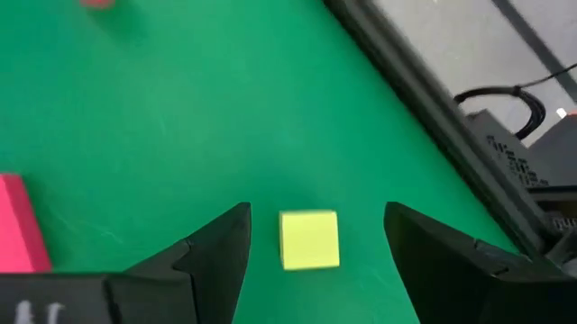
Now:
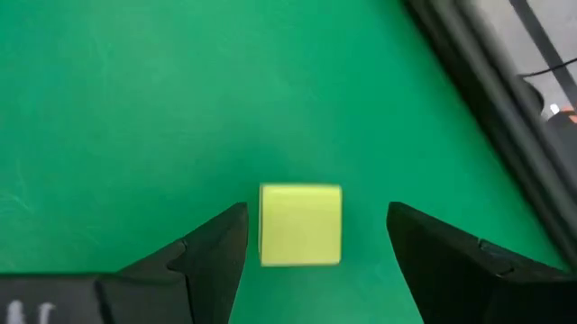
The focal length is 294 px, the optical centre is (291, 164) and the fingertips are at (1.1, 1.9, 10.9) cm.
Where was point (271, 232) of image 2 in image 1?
[289, 244]
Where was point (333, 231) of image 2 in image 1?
[331, 242]
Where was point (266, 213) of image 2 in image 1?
[285, 231]
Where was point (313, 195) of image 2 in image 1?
[317, 217]
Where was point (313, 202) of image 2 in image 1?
[317, 221]
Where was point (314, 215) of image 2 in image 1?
[318, 231]
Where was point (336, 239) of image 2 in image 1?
[335, 247]
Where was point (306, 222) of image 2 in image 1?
[313, 236]
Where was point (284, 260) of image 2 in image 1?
[299, 265]
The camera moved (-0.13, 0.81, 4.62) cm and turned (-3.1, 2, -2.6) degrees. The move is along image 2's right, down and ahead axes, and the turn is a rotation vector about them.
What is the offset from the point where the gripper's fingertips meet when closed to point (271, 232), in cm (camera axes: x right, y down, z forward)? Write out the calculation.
Match in image 1: (289, 244)
Lens distortion: small
Without the rotation = (289, 244) rotated by (3.1, -2, 2.6) degrees = (276, 227)
Parallax in x = 276 - 271 = 5 px, too small to triangulate
Depth ≈ 10.6 cm
Right of the camera = (x - centre x) · depth / focal length = (271 - 291) · 10.6 / 294 = -0.7 cm
Down from the camera = (y - centre y) · depth / focal length = (232 - 164) · 10.6 / 294 = 2.5 cm
Offset = (right, down, depth) - fingertips = (-0.7, 2.5, 10.6) - (1.1, 1.9, 10.9) = (-1.8, 0.6, -0.3) cm
Between the fingers? yes
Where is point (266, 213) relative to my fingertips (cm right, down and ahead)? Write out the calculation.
Match in image 1: (285, 231)
Lens distortion: small
Without the rotation = (285, 231) rotated by (3.1, -2, 2.6) degrees = (272, 214)
Parallax in x = 272 - 266 = 6 px, too small to triangulate
Depth ≈ 10.6 cm
Right of the camera = (x - centre x) · depth / focal length = (266 - 291) · 10.6 / 294 = -0.9 cm
Down from the camera = (y - centre y) · depth / focal length = (213 - 164) · 10.6 / 294 = 1.8 cm
Offset = (right, down, depth) - fingertips = (-0.9, 1.8, 10.6) - (1.1, 1.9, 10.9) = (-2.0, -0.1, -0.3) cm
Between the fingers? yes
